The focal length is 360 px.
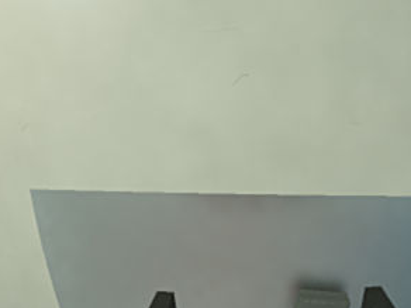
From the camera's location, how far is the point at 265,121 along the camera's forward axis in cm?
22.9

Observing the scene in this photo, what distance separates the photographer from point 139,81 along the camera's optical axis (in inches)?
9.10

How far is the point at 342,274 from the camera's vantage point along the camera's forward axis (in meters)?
0.251

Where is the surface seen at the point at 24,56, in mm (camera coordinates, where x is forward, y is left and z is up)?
(236, 132, 71)

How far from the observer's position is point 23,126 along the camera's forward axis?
9.82 inches

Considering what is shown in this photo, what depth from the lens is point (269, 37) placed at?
0.703 ft

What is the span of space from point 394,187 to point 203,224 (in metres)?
0.139

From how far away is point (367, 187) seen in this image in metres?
0.231

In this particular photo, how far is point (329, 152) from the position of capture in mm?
228

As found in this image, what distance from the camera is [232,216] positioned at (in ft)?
0.812

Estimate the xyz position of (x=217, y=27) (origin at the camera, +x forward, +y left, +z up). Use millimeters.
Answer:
(217, -6, 79)

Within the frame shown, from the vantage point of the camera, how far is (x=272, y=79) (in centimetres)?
22.1

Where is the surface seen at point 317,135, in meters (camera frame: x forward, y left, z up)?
(0.227, -0.072, 0.012)
